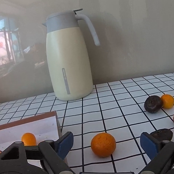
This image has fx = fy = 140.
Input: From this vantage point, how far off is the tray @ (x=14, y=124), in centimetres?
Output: about 24.9 cm
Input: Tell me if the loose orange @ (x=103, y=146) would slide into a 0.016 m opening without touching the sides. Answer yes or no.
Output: no
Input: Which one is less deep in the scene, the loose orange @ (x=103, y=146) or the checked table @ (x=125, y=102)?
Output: the loose orange
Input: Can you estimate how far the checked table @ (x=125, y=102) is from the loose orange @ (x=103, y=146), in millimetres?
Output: about 190 mm
